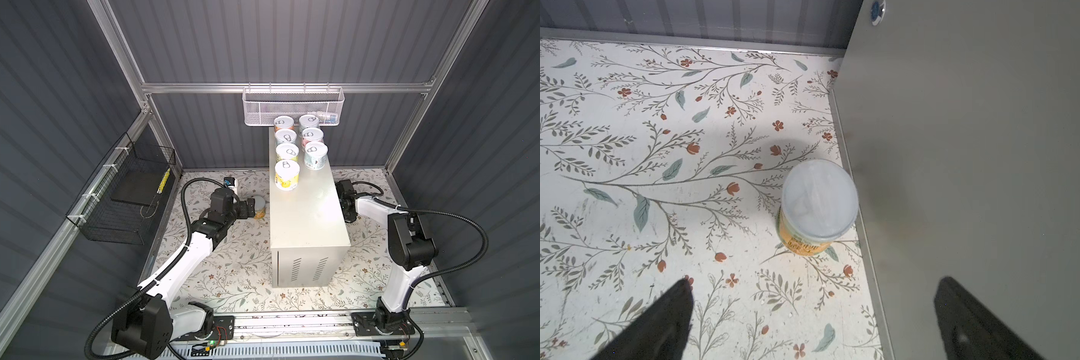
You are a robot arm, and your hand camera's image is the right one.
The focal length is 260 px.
* **the orange can at (818, 202) from gripper fingertips:** 14.9 cm
